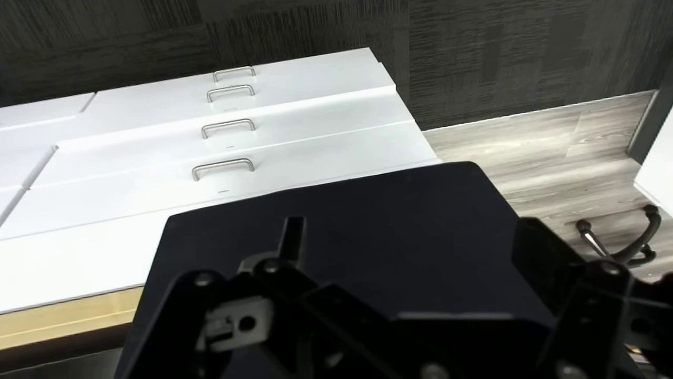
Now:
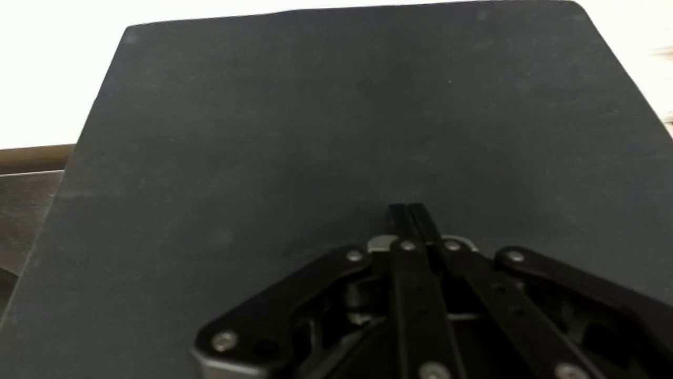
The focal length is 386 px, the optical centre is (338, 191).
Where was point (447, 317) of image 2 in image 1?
on the gripper
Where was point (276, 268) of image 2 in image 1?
out of view
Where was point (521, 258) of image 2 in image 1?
on the gripper
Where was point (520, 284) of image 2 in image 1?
on the gripper
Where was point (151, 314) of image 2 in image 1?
out of view
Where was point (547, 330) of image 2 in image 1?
on the gripper
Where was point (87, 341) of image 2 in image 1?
out of view
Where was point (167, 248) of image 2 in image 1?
out of view
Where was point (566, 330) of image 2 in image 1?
on the gripper
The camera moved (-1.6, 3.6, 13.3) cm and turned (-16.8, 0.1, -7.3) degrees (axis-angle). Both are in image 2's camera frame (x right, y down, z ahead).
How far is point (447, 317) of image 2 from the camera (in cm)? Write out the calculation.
Same point in image 1: it moves with the camera, so can't triangulate
Estimated depth ≈ 8.7 cm
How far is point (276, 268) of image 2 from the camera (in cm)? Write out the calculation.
Same point in image 1: out of view, so can't triangulate
Estimated depth ≈ 17.5 cm
